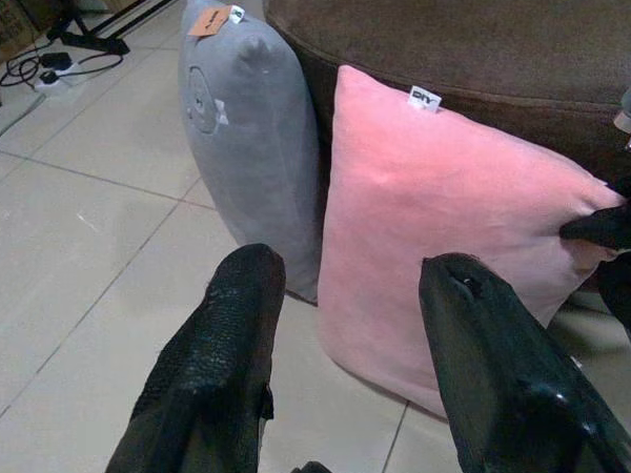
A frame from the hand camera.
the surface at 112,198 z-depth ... 97.7 cm
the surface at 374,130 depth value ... 37.7 cm
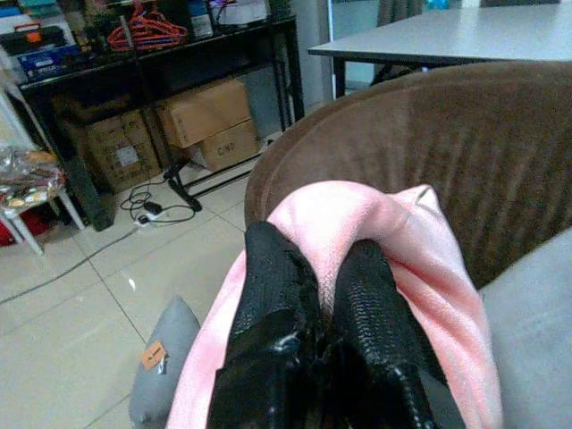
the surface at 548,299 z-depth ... 38.1 cm
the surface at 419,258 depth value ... 10.3 cm
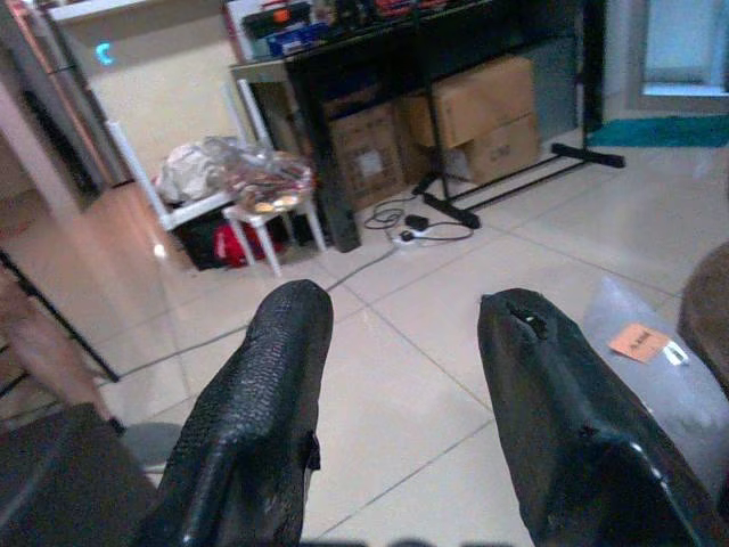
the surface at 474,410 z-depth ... 98.5 cm
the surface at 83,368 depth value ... 108.3 cm
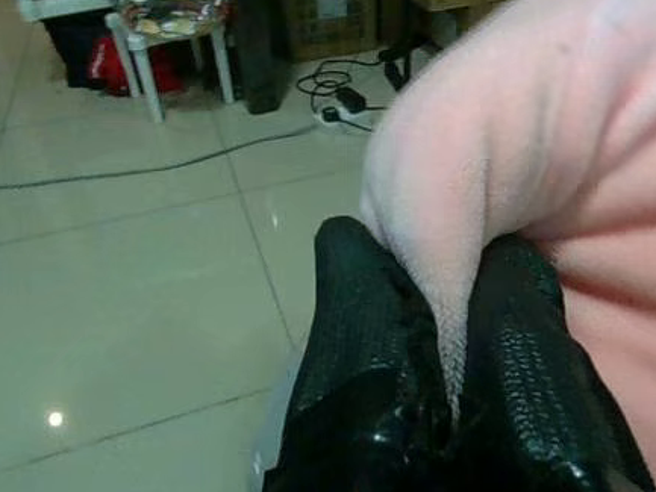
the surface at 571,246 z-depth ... 9.2 cm
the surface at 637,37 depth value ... 8.7 cm
